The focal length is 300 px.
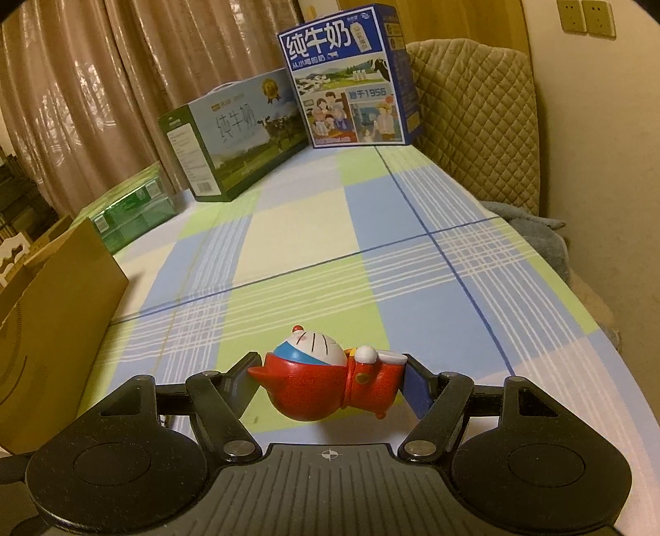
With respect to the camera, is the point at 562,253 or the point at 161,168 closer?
the point at 562,253

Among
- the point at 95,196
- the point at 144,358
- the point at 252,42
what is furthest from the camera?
the point at 95,196

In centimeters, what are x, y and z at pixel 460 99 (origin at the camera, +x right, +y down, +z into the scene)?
(29.7, -41.9, 56.2)

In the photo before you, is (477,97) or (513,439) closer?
(513,439)

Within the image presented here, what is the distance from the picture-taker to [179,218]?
1.828ft

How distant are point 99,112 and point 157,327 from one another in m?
1.601

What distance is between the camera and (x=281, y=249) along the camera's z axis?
0.368 m

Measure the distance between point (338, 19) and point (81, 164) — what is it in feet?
5.469

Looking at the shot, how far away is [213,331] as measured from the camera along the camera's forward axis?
291 millimetres

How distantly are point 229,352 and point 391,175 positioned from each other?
344mm

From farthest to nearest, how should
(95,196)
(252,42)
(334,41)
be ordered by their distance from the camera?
(95,196)
(252,42)
(334,41)

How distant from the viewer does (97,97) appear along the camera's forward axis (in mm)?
1049

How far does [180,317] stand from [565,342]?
0.374 m

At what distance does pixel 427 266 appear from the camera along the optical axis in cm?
28.0

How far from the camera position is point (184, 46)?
1.040m

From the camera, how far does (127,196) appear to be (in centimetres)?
50.5

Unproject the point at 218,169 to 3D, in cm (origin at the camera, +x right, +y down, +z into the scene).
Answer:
(-19.5, -20.6, 49.9)

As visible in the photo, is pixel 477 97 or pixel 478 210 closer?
pixel 478 210

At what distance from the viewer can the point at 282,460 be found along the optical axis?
0.177 feet

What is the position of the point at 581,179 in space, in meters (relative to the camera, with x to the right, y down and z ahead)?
(0.652, -0.272, 0.564)

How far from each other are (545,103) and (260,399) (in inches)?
36.66

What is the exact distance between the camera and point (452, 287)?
25.2cm

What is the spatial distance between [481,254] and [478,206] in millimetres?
92
